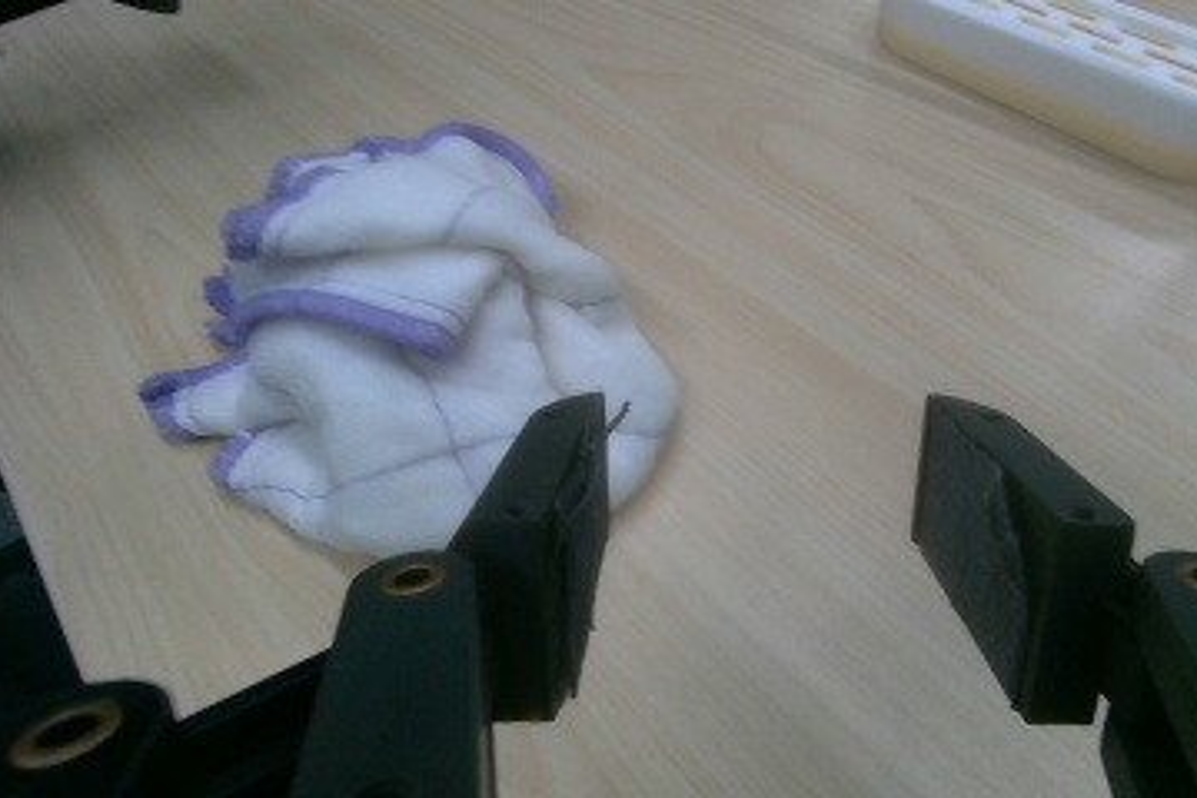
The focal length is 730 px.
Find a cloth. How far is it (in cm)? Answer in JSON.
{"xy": [420, 314], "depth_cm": 16.3}
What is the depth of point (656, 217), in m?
0.25
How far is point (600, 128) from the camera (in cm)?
28.2
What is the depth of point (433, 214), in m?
0.17
